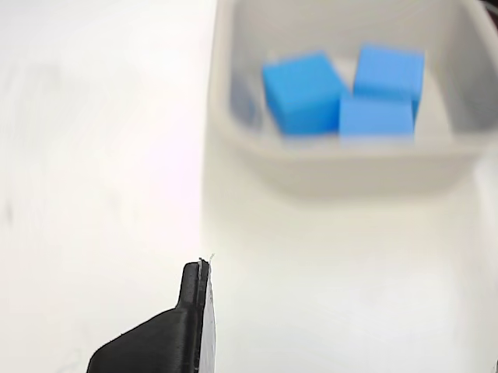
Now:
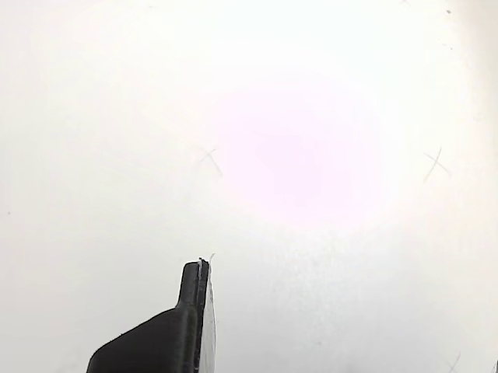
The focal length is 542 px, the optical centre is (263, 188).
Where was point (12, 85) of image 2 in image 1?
out of view
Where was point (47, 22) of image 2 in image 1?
out of view
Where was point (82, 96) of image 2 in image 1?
out of view
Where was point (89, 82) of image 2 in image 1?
out of view
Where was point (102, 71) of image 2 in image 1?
out of view
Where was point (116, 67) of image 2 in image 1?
out of view
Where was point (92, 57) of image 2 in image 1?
out of view
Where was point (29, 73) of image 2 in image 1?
out of view
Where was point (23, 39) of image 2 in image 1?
out of view
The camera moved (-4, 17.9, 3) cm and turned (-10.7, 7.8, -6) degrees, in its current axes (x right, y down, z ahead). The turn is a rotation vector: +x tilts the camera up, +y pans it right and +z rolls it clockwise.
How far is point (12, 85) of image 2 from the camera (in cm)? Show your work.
Match in image 1: out of view, so can't triangulate
Estimated depth ≈ 24.3 cm
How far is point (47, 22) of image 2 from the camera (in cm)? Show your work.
Match in image 1: out of view, so can't triangulate
Estimated depth ≈ 25.9 cm
